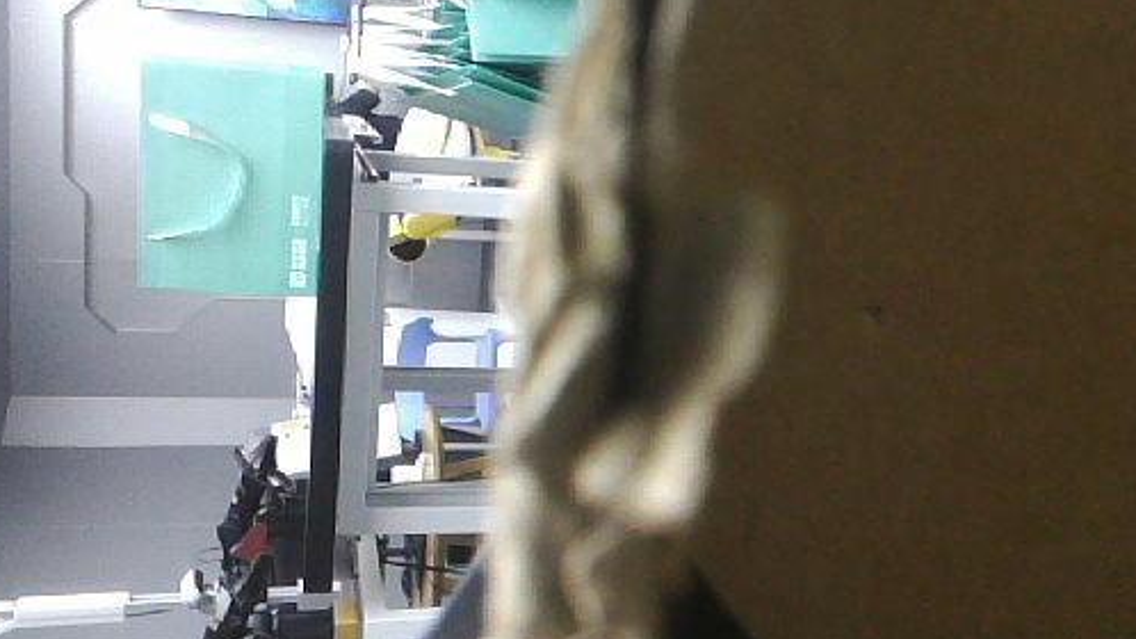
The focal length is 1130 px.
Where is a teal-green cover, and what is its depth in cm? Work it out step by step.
Pixel: (231, 128)
Edge pixels: (224, 293), (234, 62)
Apparent span = √((234 - 224)² + (293 - 62)²) = 231 px
Real span ≈ 41.7 cm
Distance from the camera = focal length × real span / apparent span = 1130 × 41.7 / 231 = 204.0 cm
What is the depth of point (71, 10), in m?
4.798
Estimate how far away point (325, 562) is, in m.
1.857
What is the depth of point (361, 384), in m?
1.833
